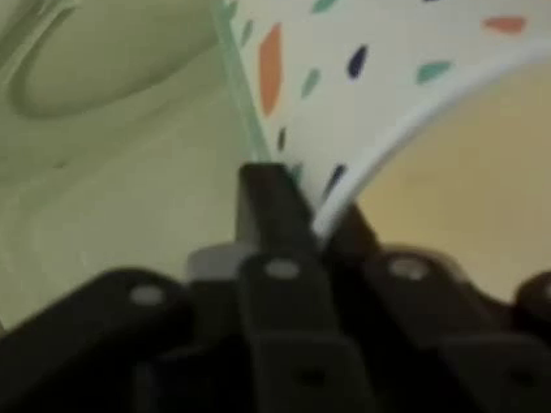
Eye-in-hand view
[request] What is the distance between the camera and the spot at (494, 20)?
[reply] 15.1 cm from the camera.
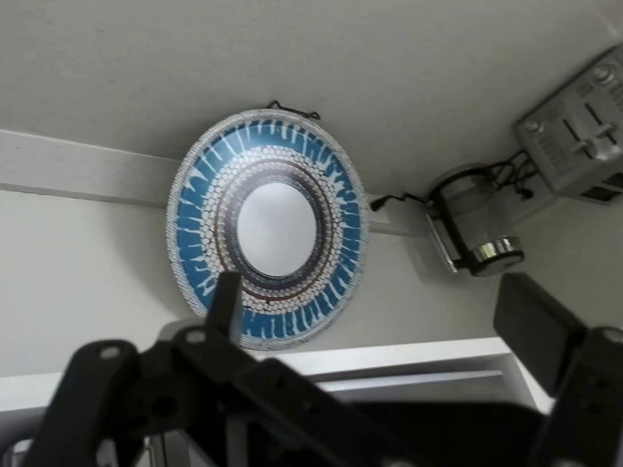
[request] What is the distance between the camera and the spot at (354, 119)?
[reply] 92.1 cm from the camera.
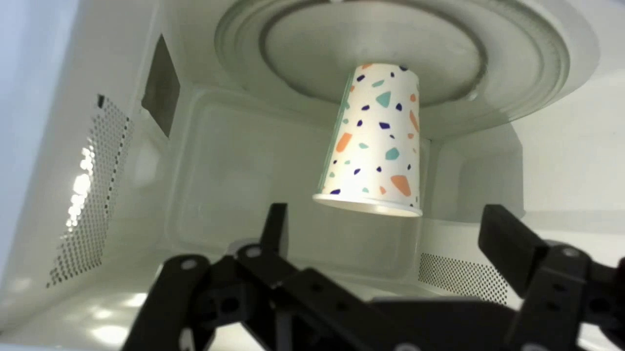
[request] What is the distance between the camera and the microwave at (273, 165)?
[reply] 46.1 cm from the camera.
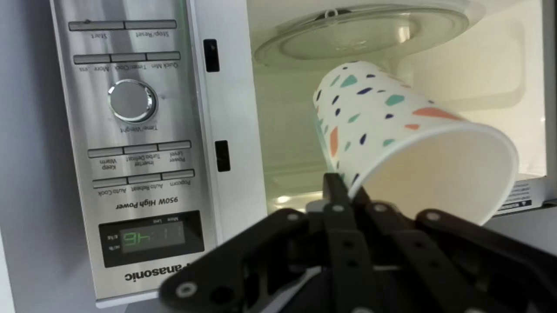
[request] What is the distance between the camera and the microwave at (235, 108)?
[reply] 27.0 cm from the camera.
